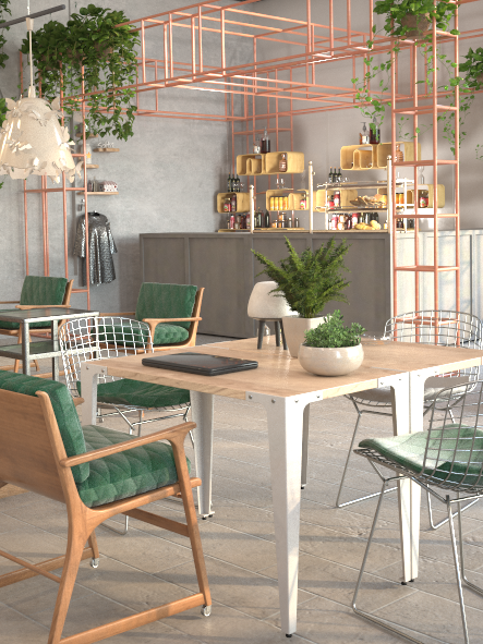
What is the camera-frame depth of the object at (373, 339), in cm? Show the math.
Edge pixels: (359, 343), (393, 340)
Real size across the line of sight ~ 16.0 cm
Size in the image = sqrt((393 - 359)**2 + (343 - 340)**2) = 34 px
Focal length ~ 970 px
Depth = focal length * real size / size in the image = 970 * 16.0 / 34 = 456.5 cm
